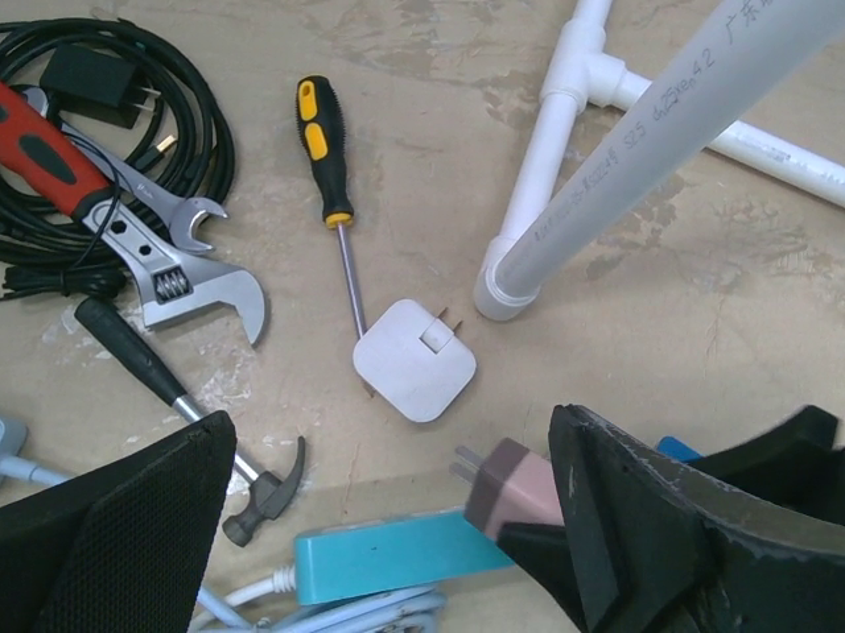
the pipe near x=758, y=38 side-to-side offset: 8.5 cm right
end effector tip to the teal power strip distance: 16.1 cm
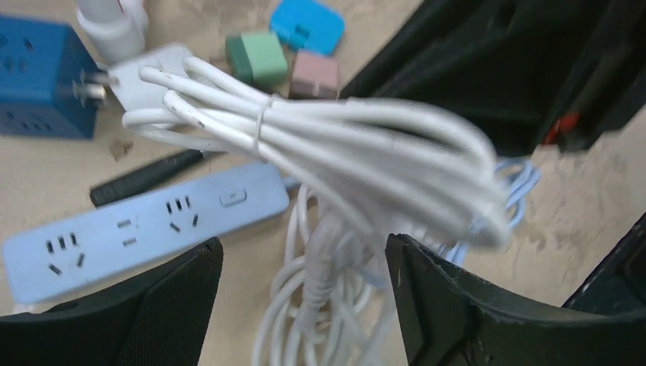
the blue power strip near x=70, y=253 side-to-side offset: 15.1 cm left
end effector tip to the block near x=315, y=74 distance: 18.0 cm
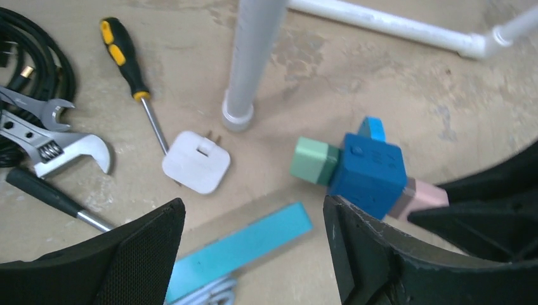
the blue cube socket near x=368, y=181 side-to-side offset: 9.2 cm right
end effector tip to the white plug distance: 17.1 cm
